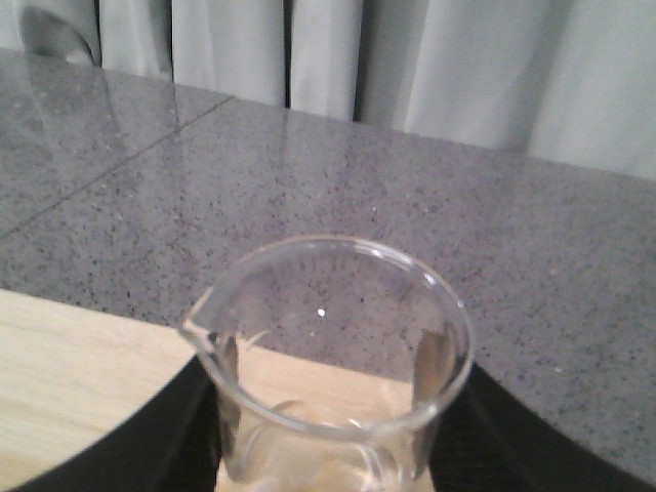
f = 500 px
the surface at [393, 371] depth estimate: 13.2 cm
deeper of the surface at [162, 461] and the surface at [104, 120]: the surface at [104, 120]
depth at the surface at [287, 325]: 12.2 cm
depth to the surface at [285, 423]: 7.3 cm
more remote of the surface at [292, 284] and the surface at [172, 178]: the surface at [172, 178]
